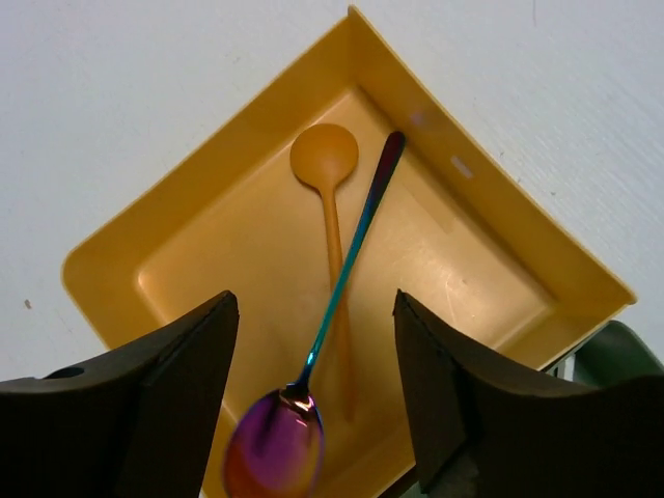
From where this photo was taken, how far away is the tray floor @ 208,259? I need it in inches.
The estimated depth of the tray floor @ 208,259 from the camera is 9.9 inches.
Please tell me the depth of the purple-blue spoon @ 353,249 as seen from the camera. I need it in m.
In camera coordinates, the purple-blue spoon @ 353,249 has a depth of 0.236 meters.
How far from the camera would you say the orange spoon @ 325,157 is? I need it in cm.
Seen from the camera, the orange spoon @ 325,157 lies at a depth of 24.4 centimeters.
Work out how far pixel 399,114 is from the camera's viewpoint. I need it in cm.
Measured from the camera, pixel 399,114 is 22.4 centimeters away.
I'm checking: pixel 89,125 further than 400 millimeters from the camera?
No
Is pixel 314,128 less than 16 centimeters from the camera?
No
